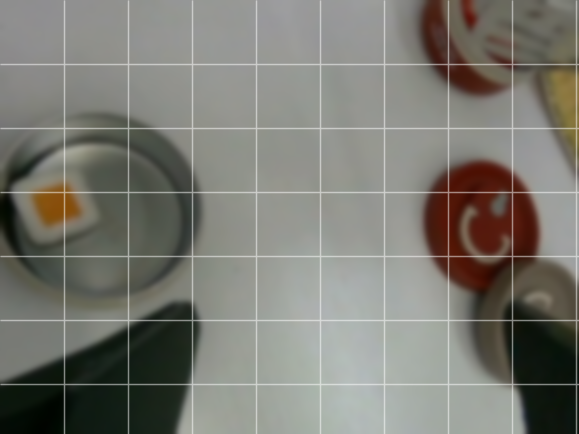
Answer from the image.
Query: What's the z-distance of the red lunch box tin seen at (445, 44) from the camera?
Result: 45.3 centimeters
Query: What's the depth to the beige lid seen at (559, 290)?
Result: 45.7 centimeters
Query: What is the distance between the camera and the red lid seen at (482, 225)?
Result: 45.2 centimeters
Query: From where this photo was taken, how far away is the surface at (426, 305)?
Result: 43.6 centimeters
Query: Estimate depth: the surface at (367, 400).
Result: 40.2 centimeters
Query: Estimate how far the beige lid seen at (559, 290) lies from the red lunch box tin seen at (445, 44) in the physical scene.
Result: 24.0 centimeters
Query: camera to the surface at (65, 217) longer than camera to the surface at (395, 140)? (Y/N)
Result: N
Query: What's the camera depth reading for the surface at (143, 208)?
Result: 36.4 centimeters
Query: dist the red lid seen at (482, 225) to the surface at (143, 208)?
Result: 27.9 centimeters
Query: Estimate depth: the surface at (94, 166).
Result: 35.8 centimeters
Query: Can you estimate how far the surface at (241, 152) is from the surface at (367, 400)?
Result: 21.2 centimeters
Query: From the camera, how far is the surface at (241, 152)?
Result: 40.3 centimeters
